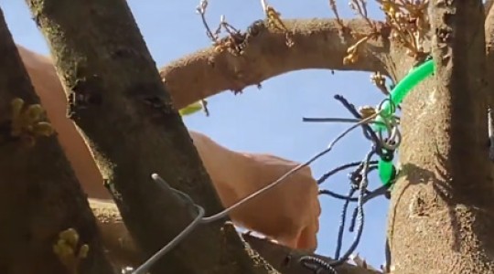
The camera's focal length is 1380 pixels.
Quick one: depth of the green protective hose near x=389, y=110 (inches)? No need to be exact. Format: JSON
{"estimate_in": 45}

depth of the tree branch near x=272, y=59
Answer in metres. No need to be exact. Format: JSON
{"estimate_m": 1.39}

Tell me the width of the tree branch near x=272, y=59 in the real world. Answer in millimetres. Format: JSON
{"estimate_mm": 49}

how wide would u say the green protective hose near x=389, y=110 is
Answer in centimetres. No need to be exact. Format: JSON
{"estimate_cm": 1}

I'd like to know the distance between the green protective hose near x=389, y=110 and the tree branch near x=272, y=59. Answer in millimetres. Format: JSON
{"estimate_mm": 277}

